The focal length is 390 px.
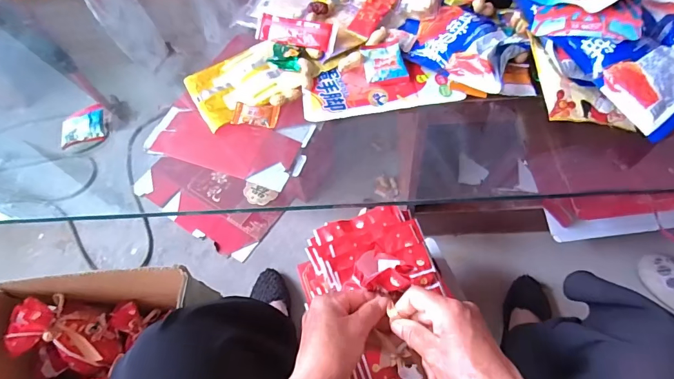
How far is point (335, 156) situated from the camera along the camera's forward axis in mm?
1531

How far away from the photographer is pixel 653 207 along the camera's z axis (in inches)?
23.93

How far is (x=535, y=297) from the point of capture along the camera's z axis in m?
0.761

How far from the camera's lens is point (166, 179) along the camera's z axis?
995 mm

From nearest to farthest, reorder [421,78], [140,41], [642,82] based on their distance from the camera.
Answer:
[642,82] < [421,78] < [140,41]

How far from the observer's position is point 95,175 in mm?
1055

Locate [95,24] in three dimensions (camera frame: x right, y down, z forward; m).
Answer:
(-0.567, -0.389, 0.923)

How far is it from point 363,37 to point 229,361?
1.264 ft

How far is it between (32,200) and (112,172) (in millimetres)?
343

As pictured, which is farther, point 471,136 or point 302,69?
point 471,136

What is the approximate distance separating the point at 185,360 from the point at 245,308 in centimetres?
13.6

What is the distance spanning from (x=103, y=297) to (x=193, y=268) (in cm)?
22.3

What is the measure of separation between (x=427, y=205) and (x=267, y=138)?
1.521ft

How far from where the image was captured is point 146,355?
333 mm

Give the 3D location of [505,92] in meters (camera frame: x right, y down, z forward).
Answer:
(0.192, -0.110, 0.432)

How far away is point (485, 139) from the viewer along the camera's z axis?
0.782m

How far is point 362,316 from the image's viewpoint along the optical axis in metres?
0.376

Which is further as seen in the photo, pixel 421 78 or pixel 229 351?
pixel 421 78

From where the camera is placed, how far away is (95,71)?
102.4 cm

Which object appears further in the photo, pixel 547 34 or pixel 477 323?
pixel 547 34

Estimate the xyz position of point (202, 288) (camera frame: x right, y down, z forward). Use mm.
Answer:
(-202, 148, 595)

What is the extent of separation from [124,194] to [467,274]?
0.847m

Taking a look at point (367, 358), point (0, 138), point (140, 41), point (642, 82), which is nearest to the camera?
point (642, 82)
